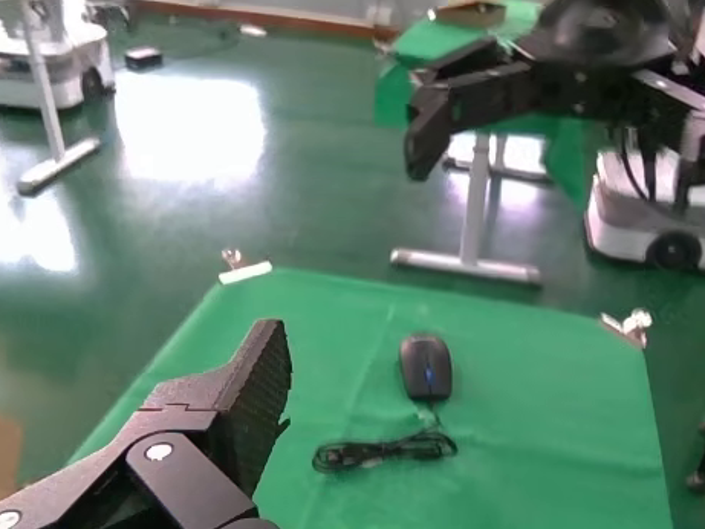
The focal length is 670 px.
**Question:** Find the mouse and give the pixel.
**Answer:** (424, 366)

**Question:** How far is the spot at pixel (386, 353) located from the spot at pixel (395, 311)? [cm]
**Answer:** Around 6cm.

